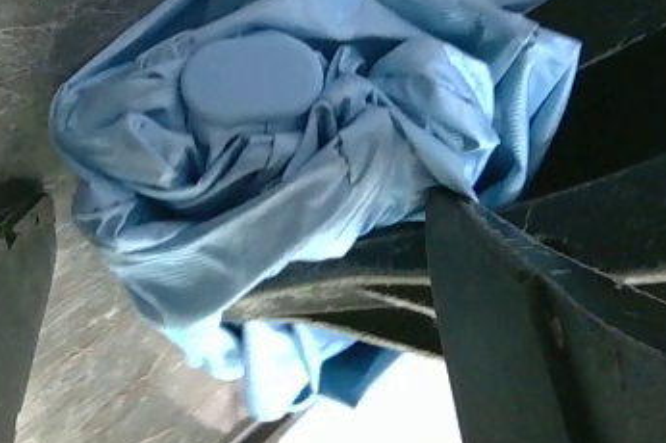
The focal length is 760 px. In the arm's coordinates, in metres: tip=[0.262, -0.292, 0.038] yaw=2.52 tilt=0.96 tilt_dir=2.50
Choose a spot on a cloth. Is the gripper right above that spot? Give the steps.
Cloth: at (345, 66)
Spot straight below the gripper: (109, 140)
Error right in the picture ≈ 0.017 m
Error up in the picture ≈ 0.034 m
Picture right, in the arm's axes = (cos(yaw), sin(yaw)) = (cos(2.52), sin(2.52)) = (-0.813, 0.582)
Picture up, in the arm's axes = (-sin(yaw), cos(yaw)) = (-0.582, -0.813)
Move = error right · picture right + error up · picture up = 0.017 · (-0.813, 0.582) + 0.034 · (-0.582, -0.813) = (-0.034, -0.018) m
New position = tip + move = (0.262, -0.292) + (-0.034, -0.018) = (0.228, -0.310) m
Distance to move = √((-0.034)² + (-0.018)²) = 0.038 m
Lined up (within 0.02 m)? 0.038 ≥ 0.02, so no
